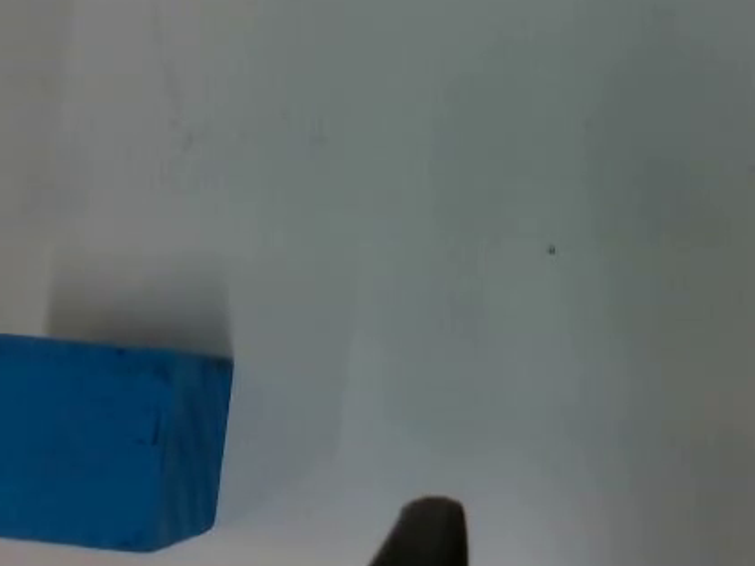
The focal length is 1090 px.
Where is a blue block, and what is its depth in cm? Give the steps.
Location: (94, 444)
Endpoints: (80, 544), (104, 347)
Size in the image = sqrt((104 - 80)^2 + (544 - 347)^2) = 198 px
Actual size ≈ 4.7 cm
Distance from the camera = focal length * actual size / size in the image = 1090 * 4.7 / 198 = 25.9 cm
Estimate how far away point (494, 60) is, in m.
0.327
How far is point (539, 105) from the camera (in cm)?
32.4
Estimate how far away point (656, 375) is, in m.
0.312
